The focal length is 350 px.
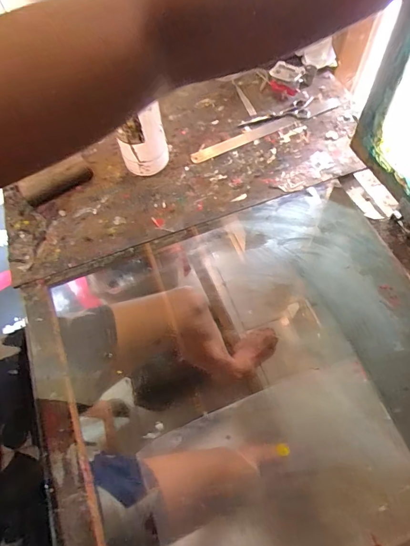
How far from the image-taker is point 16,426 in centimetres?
49.5

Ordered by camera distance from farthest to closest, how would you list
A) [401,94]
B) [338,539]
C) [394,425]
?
[401,94]
[394,425]
[338,539]

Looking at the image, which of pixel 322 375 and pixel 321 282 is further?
pixel 321 282

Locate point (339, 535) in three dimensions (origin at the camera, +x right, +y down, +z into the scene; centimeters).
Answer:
(14.9, 29.1, 39.3)

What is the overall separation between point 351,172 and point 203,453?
534 mm

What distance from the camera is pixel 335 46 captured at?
2.449 ft

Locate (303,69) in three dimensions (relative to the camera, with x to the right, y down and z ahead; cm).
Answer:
(20.1, -41.3, 71.9)

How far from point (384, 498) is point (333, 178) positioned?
0.491m

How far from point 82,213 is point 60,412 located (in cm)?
33.5

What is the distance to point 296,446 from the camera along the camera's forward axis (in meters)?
0.439

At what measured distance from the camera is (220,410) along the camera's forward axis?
0.444 m

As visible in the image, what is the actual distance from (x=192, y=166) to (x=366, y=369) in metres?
0.453

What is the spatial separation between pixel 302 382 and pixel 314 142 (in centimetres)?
46.2

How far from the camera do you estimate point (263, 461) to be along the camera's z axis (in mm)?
433

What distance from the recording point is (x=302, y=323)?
507 mm

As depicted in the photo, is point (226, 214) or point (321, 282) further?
point (226, 214)

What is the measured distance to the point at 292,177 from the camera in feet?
2.125

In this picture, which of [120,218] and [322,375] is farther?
[120,218]

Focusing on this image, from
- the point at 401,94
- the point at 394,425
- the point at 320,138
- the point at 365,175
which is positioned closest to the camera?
the point at 394,425

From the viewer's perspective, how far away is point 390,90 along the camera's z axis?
0.504 meters

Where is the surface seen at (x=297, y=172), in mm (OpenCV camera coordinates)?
(170, -184, 652)

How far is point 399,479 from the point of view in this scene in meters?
0.417

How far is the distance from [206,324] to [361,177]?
0.521 m
